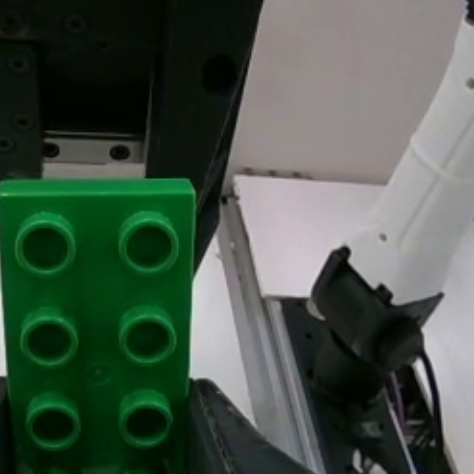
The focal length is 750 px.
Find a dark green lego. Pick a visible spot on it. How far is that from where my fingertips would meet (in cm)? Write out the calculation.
Where the fingertips would meet: at (96, 394), depth ~ 14.9 cm
Dark green lego: at (96, 252), depth ~ 11.9 cm
Forward = object depth - fingertip depth = 11.9 - 14.9 = -3.0 cm
Right of the fingertips ~ 0.1 cm
Down from the fingertips ~ -2.6 cm
Straight-line distance = sqrt(forward**2 + right**2 + down**2) = sqrt((-3.0)**2 + 0.1**2 + (-2.6)**2) = 4.0 cm
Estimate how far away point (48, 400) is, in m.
0.13
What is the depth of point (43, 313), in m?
0.12
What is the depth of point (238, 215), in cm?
81.6
